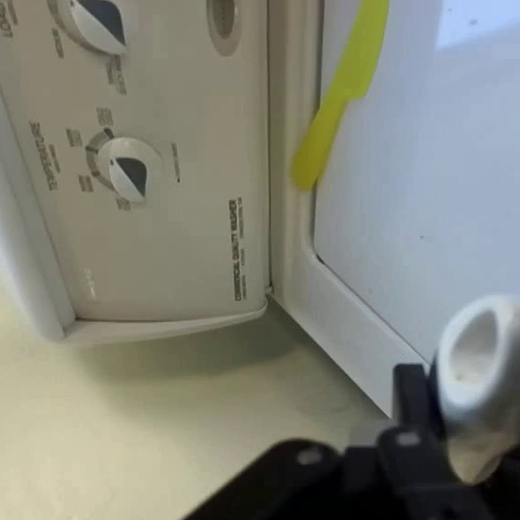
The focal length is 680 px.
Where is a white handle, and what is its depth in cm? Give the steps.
Location: (494, 360)
Edges: (481, 298), (508, 451)
Size in pixels = √((508 - 481)² + (451 - 298)²) = 155 px
Actual size ≈ 3.6 cm
Depth = focal length × actual size / size in pixels = 680 × 3.6 / 155 = 15.8 cm
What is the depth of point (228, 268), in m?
0.500
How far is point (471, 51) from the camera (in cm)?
29.3
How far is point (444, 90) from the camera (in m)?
0.316
